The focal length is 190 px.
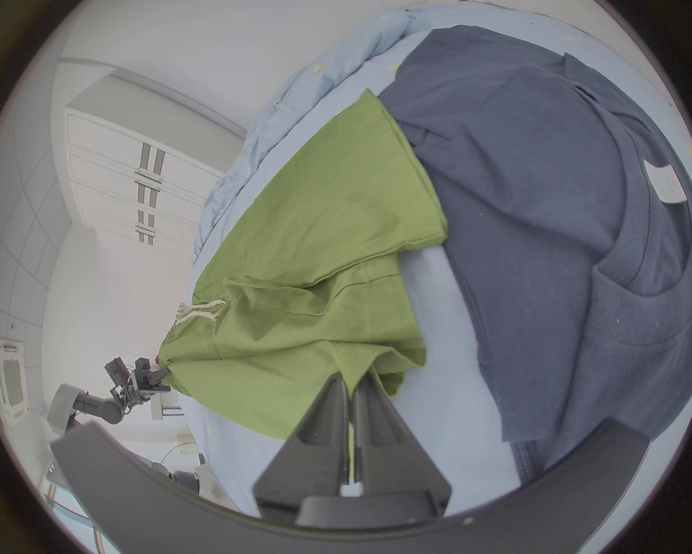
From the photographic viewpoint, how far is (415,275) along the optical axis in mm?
115

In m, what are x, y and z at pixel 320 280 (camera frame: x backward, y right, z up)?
(-0.139, -0.019, -0.002)

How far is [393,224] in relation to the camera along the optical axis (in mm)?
115

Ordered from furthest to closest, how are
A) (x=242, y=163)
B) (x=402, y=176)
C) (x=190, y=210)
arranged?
(x=190, y=210) > (x=242, y=163) > (x=402, y=176)

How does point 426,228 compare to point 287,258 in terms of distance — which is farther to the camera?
point 287,258

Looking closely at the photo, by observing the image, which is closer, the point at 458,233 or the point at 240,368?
the point at 458,233

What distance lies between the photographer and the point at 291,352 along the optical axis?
0.387ft

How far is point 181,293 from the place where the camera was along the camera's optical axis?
1957 millimetres

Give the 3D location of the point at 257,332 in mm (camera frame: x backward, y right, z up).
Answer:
(-134, -68, -43)

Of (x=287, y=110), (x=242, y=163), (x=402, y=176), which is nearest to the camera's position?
(x=402, y=176)

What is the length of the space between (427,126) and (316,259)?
0.15 m

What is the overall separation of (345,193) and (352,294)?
10.2 cm

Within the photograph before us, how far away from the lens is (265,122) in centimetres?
45.5

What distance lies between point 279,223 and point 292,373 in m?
0.19

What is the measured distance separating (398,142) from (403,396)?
195 mm

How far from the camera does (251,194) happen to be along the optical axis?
448 mm

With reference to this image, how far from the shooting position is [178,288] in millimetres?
1927

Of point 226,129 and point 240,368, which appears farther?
point 226,129

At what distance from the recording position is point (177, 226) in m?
1.41

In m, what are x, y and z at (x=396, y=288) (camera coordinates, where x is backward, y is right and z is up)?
(-0.103, 0.029, -0.006)

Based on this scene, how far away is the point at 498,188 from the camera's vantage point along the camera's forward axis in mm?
83

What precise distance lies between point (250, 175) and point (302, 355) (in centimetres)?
62.7
